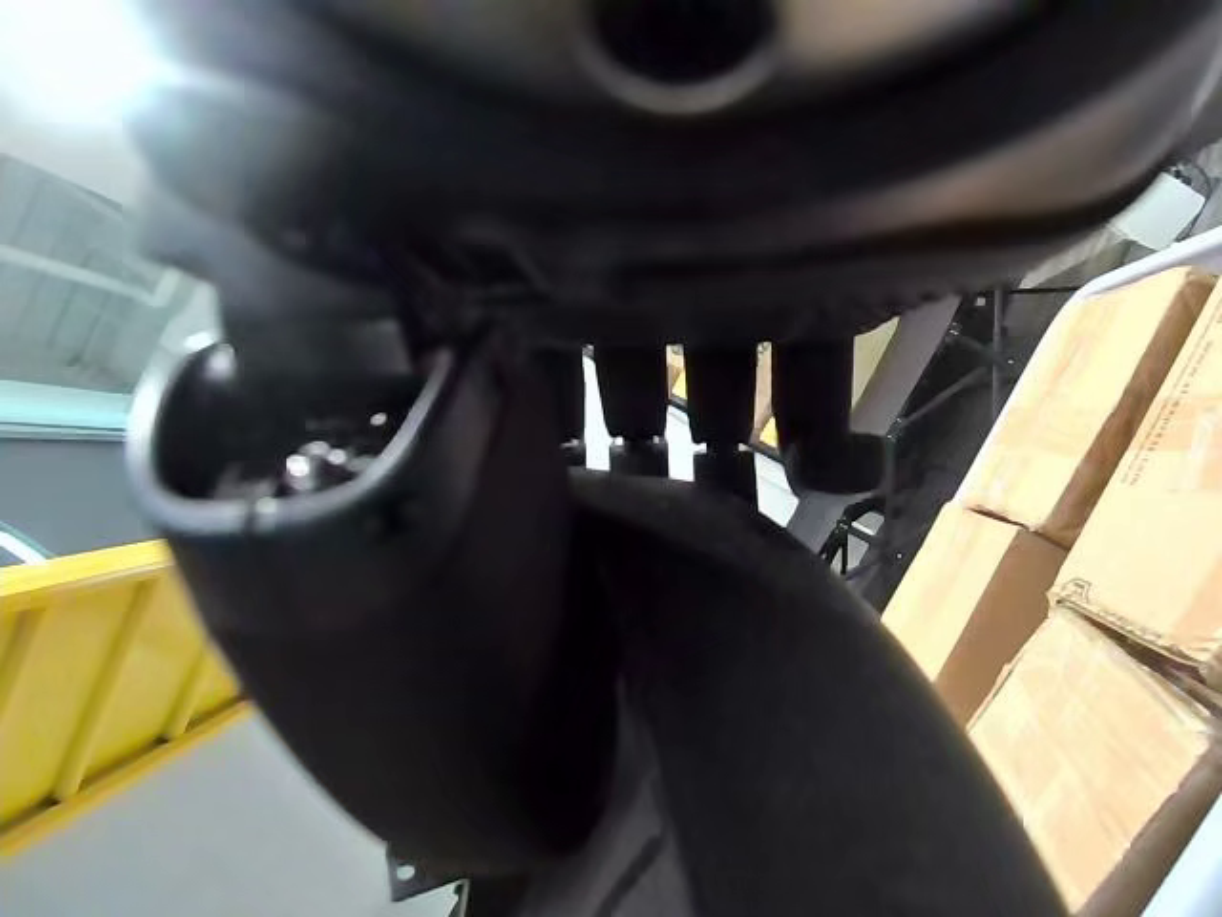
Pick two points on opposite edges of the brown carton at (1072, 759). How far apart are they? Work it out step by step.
Actual size: about 13.1 cm
Opposite edges: (991, 697), (1185, 846)
Size in pixels = sqrt((1185 - 991)^2 + (846 - 697)^2) = 245 px
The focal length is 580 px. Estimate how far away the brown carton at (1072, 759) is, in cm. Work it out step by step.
Distance from the camera = focal length * actual size / size in pixels = 580 * 13.1 / 245 = 31.0 cm
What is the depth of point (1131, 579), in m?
0.34
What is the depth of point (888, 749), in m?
0.06
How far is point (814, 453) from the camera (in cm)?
11.7
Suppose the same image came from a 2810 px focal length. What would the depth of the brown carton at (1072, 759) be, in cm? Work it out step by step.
Distance from the camera = focal length * actual size / size in pixels = 2810 * 13.1 / 245 = 150.2 cm
